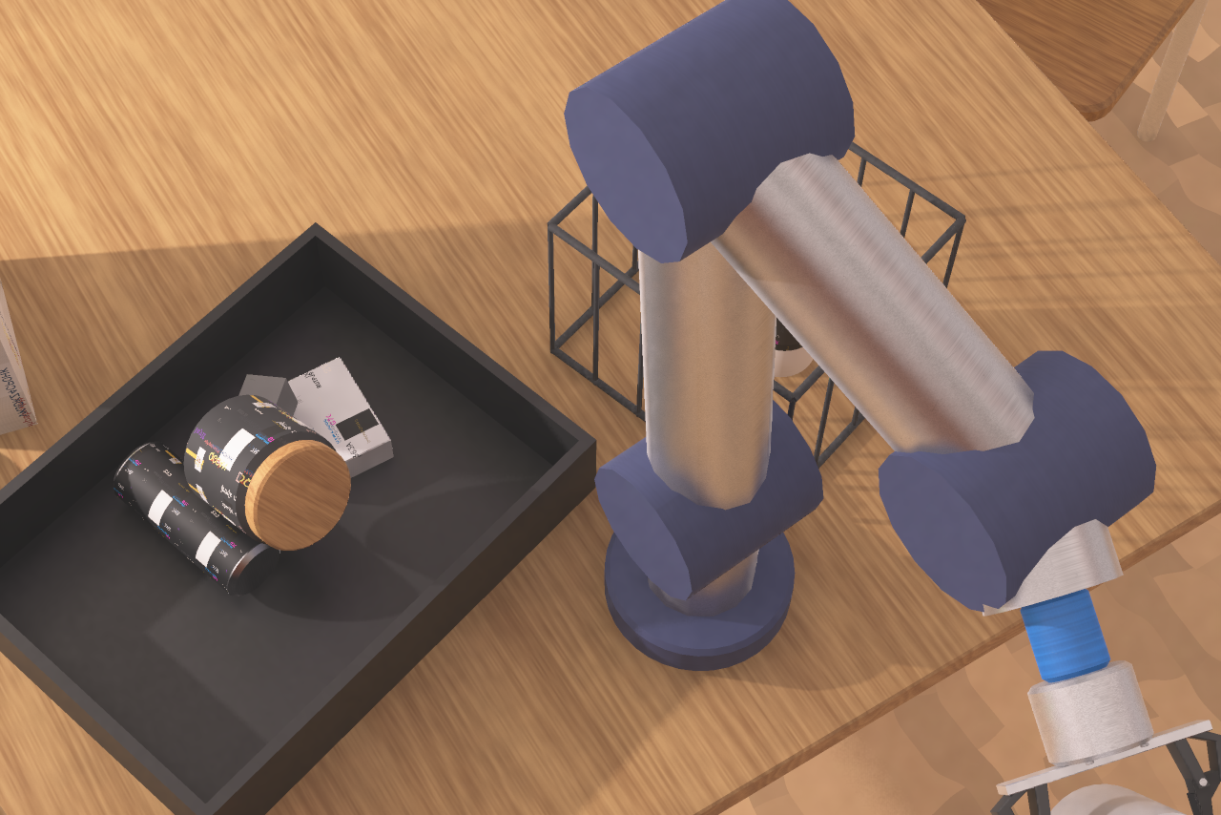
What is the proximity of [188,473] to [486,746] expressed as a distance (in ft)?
0.969

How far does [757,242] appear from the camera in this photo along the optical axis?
44.63 inches

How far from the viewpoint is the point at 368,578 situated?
1591mm

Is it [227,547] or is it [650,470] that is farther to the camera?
[227,547]

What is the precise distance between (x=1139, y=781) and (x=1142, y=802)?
1.358m

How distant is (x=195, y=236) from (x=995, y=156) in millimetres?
687

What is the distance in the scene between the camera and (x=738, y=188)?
3.640 ft

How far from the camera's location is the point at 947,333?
3.805 feet

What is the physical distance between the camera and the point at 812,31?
111.7 centimetres

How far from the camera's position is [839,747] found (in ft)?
8.216

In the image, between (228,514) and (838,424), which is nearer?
(228,514)

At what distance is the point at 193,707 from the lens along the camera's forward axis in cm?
153.6

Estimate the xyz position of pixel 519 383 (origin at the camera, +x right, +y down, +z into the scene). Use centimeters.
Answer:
(-7.0, -1.9, 159.7)

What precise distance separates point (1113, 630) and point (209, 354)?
1.366 metres

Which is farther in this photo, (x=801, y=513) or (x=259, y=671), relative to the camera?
(x=259, y=671)

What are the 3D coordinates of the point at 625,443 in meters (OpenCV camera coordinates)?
(0.012, 0.028, 1.658)

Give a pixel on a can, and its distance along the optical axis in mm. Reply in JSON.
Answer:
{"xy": [191, 520], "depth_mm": 1557}

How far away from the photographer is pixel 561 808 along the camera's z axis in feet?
4.934
